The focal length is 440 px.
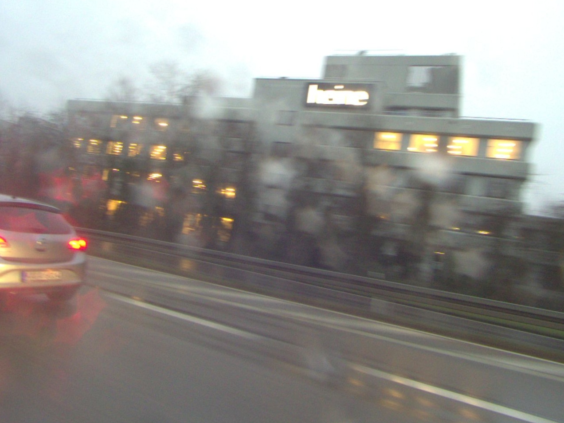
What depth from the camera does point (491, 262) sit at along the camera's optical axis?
2547 centimetres

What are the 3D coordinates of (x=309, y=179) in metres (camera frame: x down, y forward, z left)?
(-2.77, 39.57, -2.48)

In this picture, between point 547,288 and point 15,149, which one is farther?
point 15,149

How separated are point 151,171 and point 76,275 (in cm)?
3445

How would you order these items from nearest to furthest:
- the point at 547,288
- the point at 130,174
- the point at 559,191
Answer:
the point at 547,288, the point at 559,191, the point at 130,174

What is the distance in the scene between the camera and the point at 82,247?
538 cm

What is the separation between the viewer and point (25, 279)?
4.77 m

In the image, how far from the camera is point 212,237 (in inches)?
1308

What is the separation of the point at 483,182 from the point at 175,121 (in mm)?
29059

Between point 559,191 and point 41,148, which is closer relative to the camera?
point 559,191

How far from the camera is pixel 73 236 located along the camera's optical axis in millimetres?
5256

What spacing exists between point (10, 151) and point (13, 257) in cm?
4398

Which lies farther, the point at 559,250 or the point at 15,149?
the point at 15,149

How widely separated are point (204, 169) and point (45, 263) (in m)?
29.9

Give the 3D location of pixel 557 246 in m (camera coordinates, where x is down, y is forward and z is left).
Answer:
(1.89, 24.25, -15.18)

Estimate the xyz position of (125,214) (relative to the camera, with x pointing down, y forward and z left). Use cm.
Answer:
(24, 3755, 1347)

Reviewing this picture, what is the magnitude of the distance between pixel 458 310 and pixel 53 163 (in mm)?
41736

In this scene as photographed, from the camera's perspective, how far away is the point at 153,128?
46.5 metres

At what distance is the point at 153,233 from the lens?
3485 cm

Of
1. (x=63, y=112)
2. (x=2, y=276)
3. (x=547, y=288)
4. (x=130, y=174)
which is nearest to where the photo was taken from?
(x=2, y=276)

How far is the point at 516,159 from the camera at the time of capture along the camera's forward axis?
40.8 metres

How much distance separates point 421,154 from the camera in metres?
43.7

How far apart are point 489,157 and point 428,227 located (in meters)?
17.9
